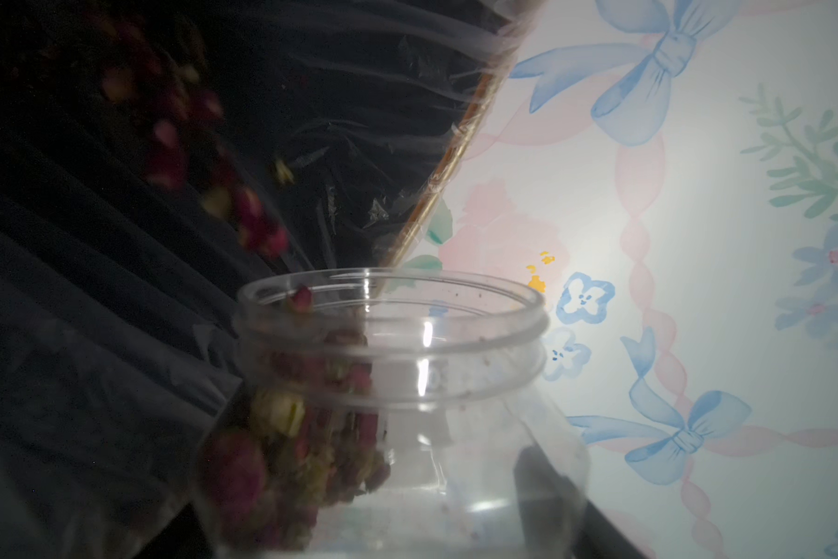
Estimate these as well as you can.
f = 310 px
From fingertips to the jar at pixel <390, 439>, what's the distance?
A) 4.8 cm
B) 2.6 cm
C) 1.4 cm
B)
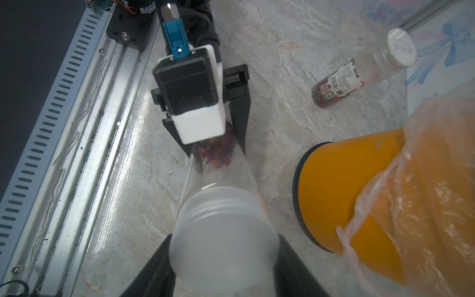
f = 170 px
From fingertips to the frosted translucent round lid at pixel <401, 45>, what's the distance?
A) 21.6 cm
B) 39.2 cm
B)
